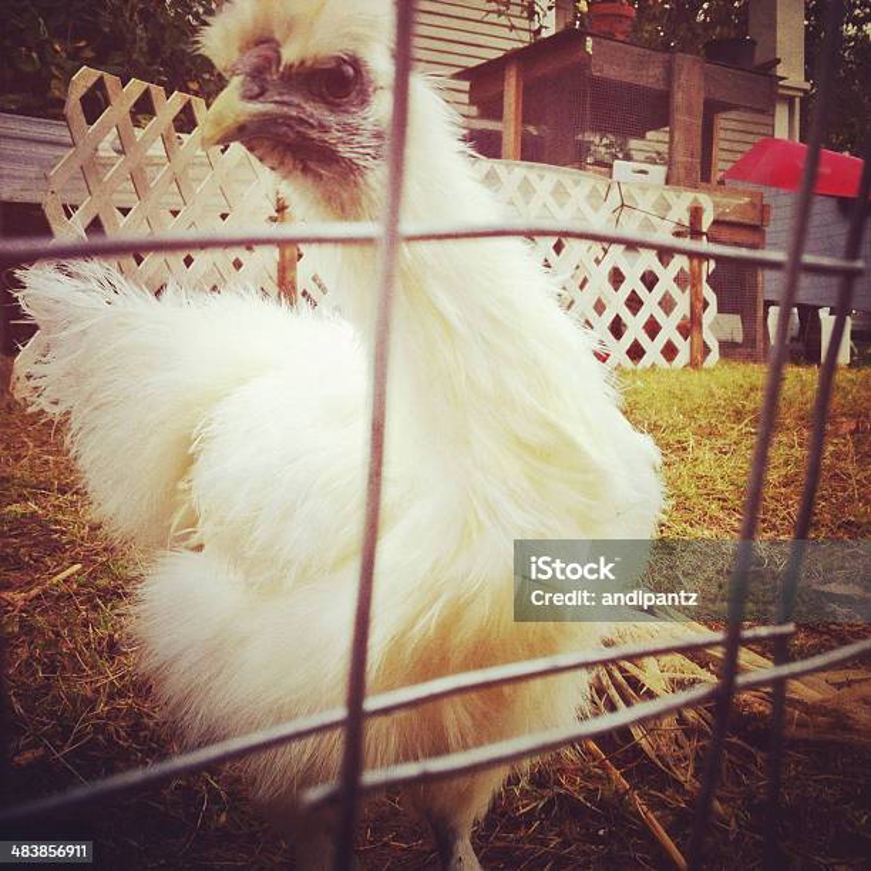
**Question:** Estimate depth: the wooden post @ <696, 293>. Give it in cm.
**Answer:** It's roughly 312.9 cm from the lens.

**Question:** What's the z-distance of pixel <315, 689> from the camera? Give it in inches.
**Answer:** Around 51.9 in.

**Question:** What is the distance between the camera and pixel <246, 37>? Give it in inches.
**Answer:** The depth is 51.8 in.

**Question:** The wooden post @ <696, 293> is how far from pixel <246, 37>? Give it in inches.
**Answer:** That's roughly 85.0 in.

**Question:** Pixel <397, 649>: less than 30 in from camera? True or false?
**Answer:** false

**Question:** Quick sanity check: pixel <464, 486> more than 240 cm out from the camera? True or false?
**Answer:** false

